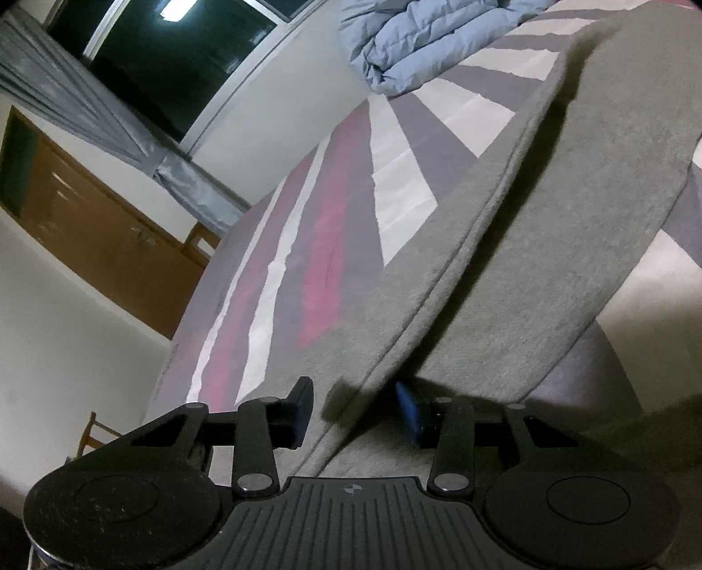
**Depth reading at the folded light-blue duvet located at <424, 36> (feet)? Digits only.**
1.5

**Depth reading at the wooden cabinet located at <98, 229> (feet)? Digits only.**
5.2

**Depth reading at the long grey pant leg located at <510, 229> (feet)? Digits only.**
0.5

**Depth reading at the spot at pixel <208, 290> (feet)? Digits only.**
2.7

